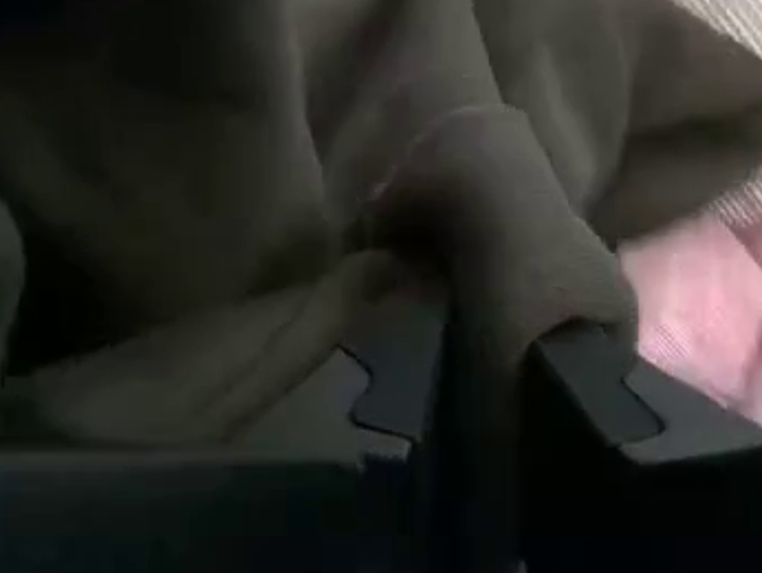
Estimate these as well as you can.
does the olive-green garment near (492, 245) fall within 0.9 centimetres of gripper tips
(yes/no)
no
